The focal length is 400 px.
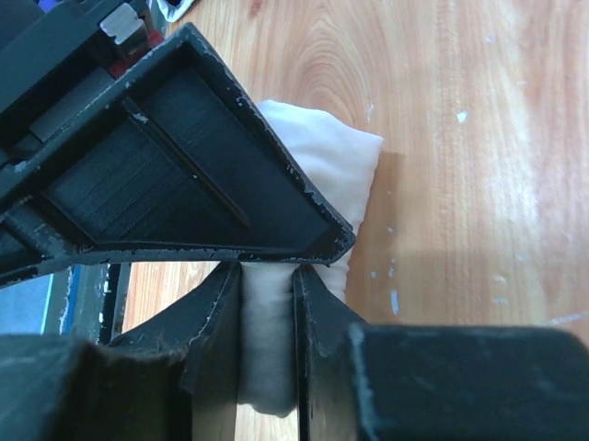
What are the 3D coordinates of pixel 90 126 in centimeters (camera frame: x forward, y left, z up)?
(8.9, 4.7, 2.2)

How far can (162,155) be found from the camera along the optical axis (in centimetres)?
9.8

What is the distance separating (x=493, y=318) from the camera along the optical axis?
116 mm

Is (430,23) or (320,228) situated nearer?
(320,228)

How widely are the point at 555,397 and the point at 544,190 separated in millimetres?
99

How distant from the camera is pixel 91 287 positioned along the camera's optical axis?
12.74 inches

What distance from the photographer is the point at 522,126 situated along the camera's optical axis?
11.9 centimetres

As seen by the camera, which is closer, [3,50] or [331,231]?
[3,50]

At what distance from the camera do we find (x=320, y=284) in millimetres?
111

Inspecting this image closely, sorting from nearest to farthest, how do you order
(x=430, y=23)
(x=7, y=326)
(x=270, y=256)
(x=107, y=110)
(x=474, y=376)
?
(x=474, y=376)
(x=107, y=110)
(x=270, y=256)
(x=430, y=23)
(x=7, y=326)

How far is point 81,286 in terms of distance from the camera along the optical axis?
336 mm

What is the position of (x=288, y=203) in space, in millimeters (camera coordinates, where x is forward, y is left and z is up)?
(114, 2, 5)

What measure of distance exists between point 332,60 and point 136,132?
114 millimetres

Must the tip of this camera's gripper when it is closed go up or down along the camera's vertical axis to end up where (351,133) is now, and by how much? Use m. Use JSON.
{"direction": "up", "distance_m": 0.049}

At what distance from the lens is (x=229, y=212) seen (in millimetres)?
109

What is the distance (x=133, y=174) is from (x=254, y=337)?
0.06 meters

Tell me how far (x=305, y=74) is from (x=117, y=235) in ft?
0.42

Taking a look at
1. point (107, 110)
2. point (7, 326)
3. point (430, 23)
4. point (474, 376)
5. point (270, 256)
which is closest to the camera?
point (474, 376)

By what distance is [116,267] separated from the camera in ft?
1.02

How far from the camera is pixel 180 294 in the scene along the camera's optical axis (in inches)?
9.11

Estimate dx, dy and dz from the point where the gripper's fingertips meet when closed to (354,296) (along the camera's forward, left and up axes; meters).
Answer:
(0.000, -0.032, -0.011)

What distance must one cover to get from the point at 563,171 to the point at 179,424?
0.376 ft

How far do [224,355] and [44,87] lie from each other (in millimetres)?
79

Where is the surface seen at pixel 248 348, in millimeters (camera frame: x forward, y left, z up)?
(120, 14, -39)

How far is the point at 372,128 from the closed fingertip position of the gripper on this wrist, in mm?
68

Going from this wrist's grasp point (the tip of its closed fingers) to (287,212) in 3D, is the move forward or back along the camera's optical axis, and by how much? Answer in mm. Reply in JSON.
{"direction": "back", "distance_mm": 35}
